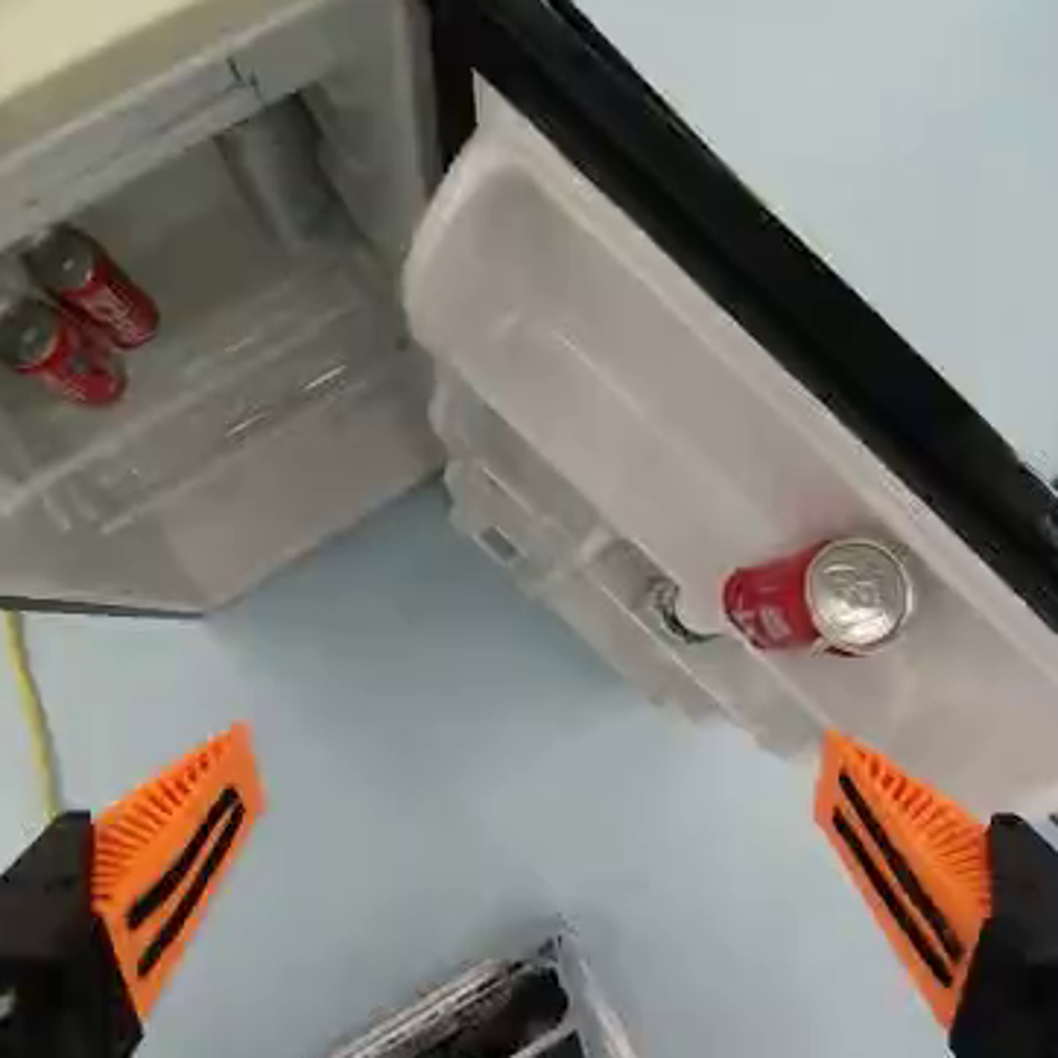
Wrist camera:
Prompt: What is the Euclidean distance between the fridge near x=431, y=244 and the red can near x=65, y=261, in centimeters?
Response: 39 centimetres

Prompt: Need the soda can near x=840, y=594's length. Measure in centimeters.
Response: Probably 9 centimetres.

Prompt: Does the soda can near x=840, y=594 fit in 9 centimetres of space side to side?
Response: yep

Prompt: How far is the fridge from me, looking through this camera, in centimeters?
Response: 30 centimetres, roughly.

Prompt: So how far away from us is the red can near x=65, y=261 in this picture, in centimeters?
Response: 51 centimetres, roughly.

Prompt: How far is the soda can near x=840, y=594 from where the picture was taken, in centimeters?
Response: Around 32 centimetres.

